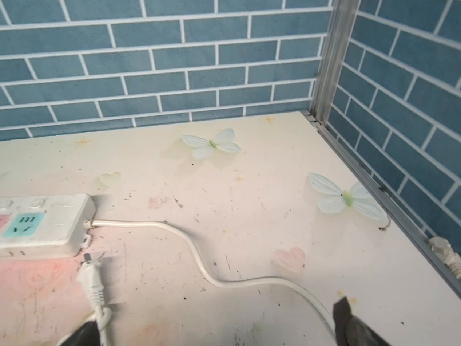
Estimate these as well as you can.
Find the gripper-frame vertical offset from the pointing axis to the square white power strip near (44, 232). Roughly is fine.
down 0.08 m
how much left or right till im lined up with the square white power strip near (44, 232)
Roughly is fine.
left 0.20 m
